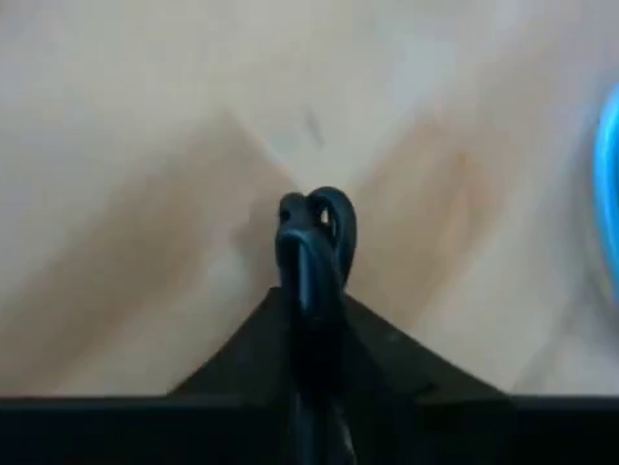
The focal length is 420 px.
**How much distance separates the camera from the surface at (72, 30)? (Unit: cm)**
I'd estimate 11.3 cm.

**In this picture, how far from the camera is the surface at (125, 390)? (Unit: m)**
About 0.118 m.

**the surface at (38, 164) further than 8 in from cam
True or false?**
false

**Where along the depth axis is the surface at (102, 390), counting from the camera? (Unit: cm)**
The camera is 11.5 cm from the surface at (102, 390).

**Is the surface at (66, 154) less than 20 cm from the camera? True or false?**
true

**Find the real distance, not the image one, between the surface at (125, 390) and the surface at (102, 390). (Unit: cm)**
Close to 0.6 cm.

